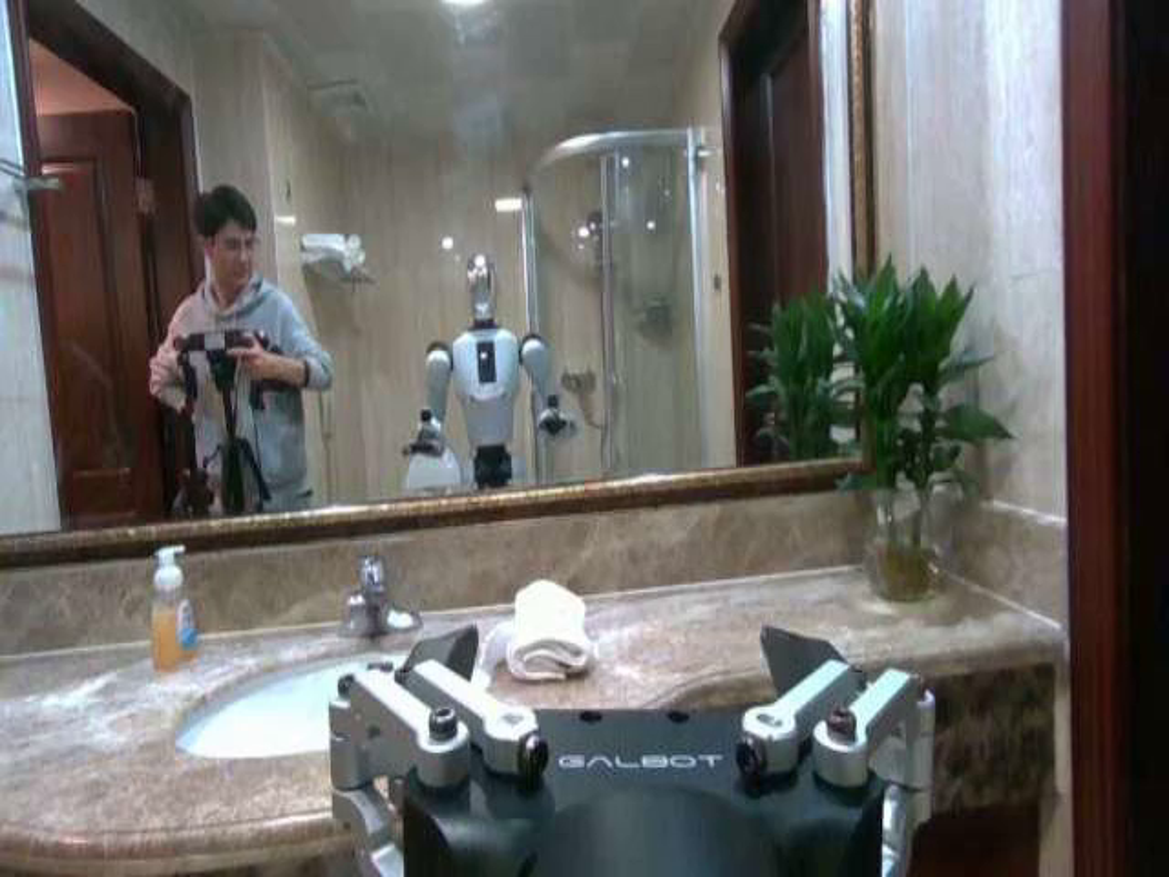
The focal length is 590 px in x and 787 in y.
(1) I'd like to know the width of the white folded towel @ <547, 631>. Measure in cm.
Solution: 11.2cm, roughly.
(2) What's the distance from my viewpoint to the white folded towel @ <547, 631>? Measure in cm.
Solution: 84.8cm, roughly.
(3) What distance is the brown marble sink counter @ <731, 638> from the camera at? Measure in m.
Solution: Somewhere near 0.929m.
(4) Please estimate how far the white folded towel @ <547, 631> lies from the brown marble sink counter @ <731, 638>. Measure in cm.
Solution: Roughly 29.7cm.
